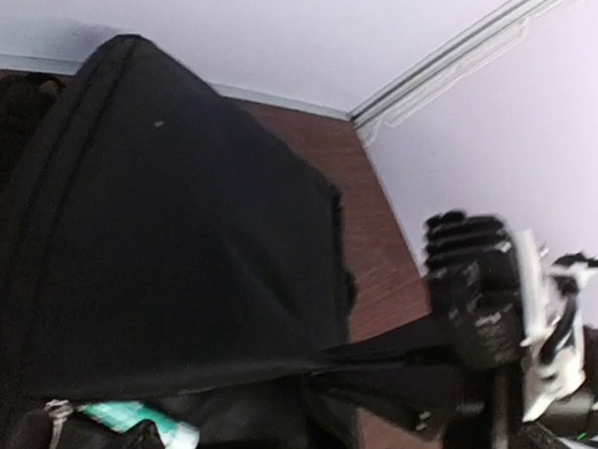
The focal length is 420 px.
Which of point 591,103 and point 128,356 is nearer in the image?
point 128,356

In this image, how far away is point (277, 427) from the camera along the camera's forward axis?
23.8cm

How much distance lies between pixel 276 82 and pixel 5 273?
0.482m

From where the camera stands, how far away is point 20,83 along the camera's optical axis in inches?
12.52

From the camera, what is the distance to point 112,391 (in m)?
0.153

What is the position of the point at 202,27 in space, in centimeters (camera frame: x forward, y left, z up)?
(42.0, 10.9, 21.6)

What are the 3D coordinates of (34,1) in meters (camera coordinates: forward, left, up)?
(0.288, 0.240, 0.198)

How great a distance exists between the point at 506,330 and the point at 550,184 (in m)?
0.590

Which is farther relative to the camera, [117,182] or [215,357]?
[117,182]

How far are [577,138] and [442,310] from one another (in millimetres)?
612

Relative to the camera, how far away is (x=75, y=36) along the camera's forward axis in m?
0.349

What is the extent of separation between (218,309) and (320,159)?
0.452m

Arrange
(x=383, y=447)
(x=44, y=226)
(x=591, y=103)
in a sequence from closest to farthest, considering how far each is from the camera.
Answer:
(x=44, y=226), (x=383, y=447), (x=591, y=103)

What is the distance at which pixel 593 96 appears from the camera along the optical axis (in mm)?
518

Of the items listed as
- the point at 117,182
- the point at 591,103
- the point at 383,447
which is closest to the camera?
the point at 117,182

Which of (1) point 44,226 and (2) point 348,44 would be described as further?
(2) point 348,44

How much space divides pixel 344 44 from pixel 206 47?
0.203 metres

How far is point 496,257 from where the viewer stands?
0.101 metres

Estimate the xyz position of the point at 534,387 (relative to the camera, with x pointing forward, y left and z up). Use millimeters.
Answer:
(123, -82, -57)

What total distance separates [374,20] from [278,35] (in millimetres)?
138

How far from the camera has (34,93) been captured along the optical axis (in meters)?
0.322

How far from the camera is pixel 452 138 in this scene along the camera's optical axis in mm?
692

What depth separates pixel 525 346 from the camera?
0.106m
